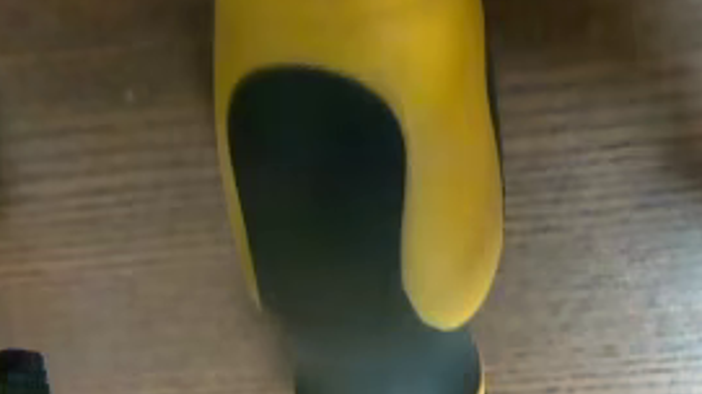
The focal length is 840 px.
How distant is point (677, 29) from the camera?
98 millimetres

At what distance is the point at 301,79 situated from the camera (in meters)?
0.08

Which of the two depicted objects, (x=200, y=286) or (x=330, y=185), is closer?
(x=330, y=185)

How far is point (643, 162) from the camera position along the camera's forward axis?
0.352 feet

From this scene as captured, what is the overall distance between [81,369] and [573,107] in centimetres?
8.5

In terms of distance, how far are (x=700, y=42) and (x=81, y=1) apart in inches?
3.07

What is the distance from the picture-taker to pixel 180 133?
0.12 m

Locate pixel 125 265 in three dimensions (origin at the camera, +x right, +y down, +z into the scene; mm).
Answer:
(-32, 9, 127)

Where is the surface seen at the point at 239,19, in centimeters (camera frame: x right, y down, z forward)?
(-1.0, -1.7, 7.9)

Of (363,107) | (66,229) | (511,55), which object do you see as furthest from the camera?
(66,229)

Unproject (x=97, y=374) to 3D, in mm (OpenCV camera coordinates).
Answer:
(-38, 26, 138)

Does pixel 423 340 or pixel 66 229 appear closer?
pixel 423 340

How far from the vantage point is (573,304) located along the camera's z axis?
119 millimetres

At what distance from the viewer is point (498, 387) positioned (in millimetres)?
128

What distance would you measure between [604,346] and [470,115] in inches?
2.19

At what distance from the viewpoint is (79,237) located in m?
0.13

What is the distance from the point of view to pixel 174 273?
0.13 metres

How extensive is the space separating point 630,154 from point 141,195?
67 mm

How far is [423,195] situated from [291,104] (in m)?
0.01

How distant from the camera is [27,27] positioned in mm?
112

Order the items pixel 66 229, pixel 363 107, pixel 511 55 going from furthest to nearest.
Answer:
pixel 66 229 → pixel 511 55 → pixel 363 107

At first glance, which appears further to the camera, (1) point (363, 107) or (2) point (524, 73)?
(2) point (524, 73)
